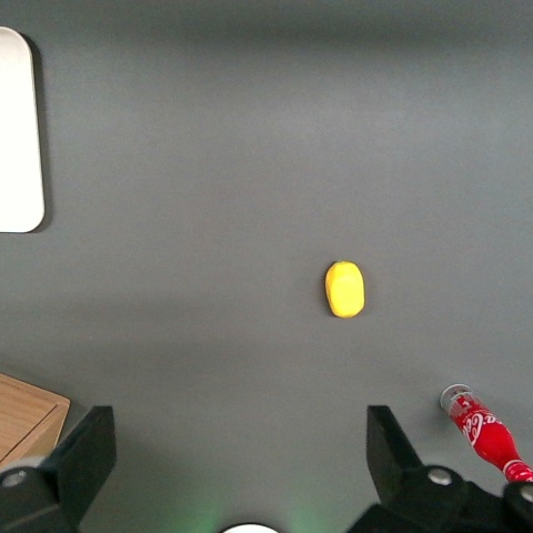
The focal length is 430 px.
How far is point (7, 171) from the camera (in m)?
0.588
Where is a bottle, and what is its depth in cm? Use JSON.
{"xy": [488, 435], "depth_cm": 53.6}
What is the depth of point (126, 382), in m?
0.656
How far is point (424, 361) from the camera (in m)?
0.648
